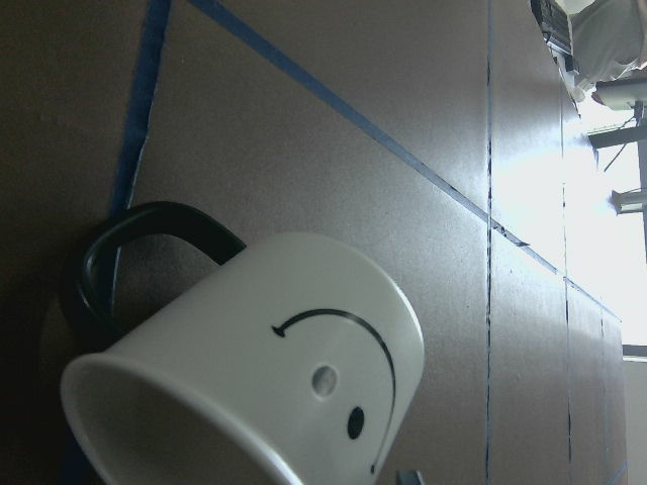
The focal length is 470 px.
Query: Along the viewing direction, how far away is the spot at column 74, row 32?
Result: 6.4 in
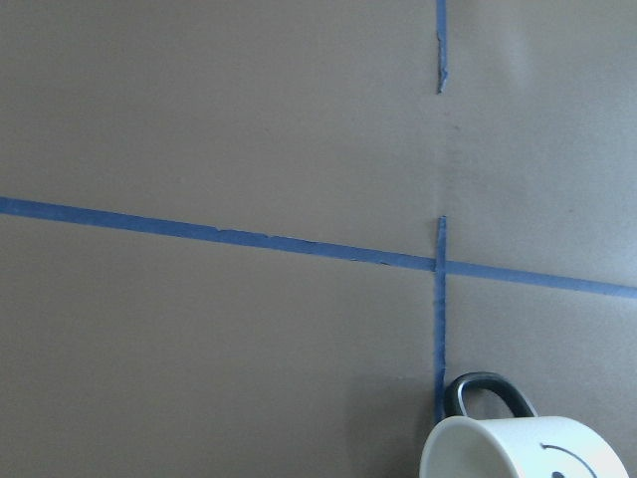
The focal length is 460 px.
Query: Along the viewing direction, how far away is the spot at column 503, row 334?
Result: 13.8 in
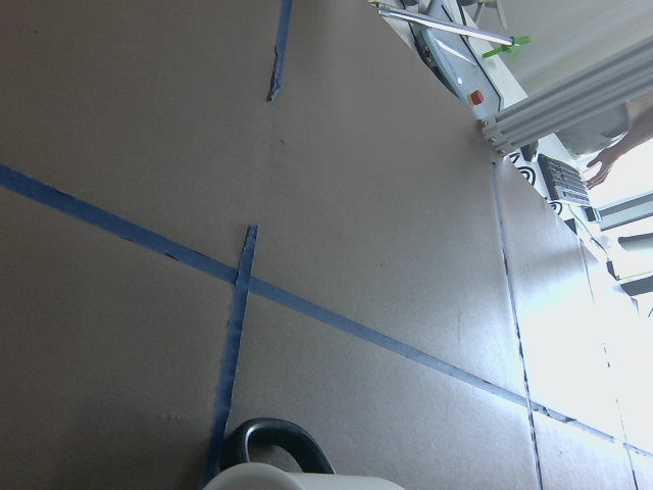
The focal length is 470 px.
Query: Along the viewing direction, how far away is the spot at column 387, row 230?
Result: 16.2 in
